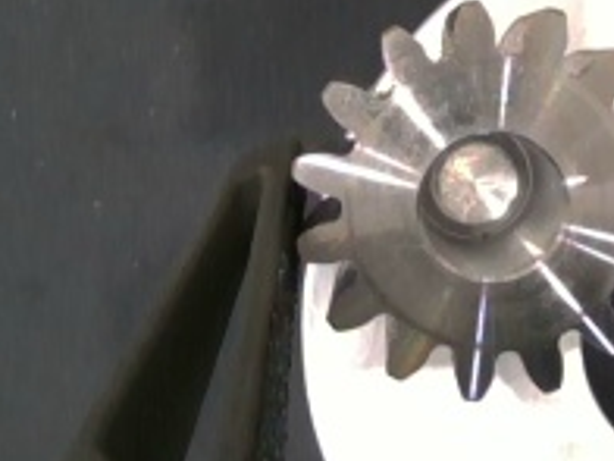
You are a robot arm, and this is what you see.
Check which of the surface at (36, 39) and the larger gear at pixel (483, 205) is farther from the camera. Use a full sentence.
Of the two, the surface at (36, 39) and the larger gear at pixel (483, 205), the farther is the surface at (36, 39).
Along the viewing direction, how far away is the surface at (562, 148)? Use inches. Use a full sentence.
The surface at (562, 148) lies at roughly 4.2 in from the camera.
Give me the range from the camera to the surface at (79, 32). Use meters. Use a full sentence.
The distance between the lens and the surface at (79, 32) is 0.161 m.
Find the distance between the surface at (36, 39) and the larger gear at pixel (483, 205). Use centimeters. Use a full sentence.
Measured point to point, the surface at (36, 39) and the larger gear at pixel (483, 205) are 8.6 cm apart.
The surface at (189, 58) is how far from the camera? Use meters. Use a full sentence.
The surface at (189, 58) is at a depth of 0.162 m.
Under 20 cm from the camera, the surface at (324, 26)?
Yes
